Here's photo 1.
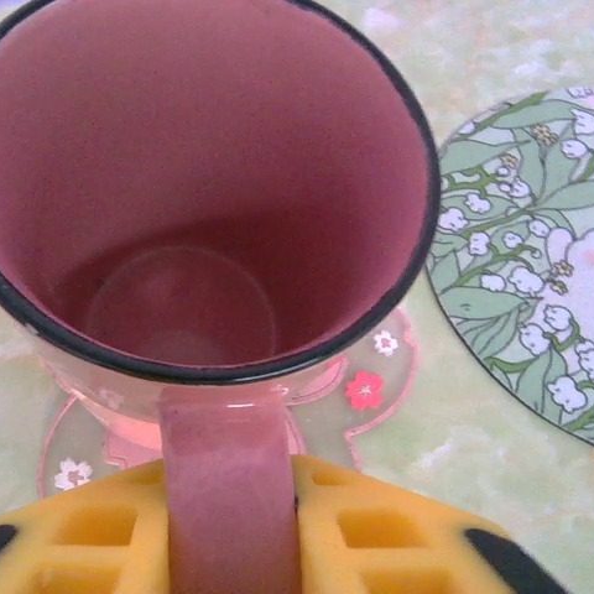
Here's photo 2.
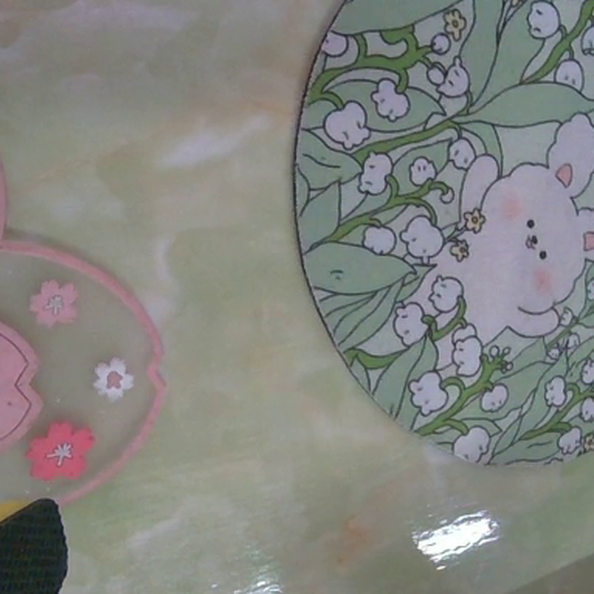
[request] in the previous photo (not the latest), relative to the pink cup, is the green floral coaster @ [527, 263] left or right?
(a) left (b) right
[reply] b
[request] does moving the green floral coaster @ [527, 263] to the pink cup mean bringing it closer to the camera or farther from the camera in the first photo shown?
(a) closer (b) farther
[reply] a
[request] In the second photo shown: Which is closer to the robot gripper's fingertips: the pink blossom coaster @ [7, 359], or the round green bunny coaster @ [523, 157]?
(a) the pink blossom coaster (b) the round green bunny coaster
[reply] a
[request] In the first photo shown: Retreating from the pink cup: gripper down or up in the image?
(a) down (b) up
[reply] a
